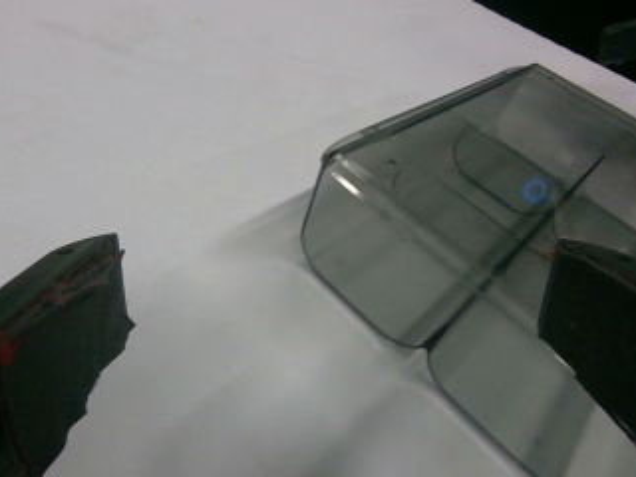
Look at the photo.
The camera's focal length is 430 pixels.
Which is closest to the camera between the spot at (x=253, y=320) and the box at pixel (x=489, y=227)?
spot at (x=253, y=320)

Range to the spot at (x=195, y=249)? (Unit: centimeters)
16.0

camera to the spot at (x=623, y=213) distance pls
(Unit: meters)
0.250

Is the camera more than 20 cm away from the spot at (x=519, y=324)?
nope

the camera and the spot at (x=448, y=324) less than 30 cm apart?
yep

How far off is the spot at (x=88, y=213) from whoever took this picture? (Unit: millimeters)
157

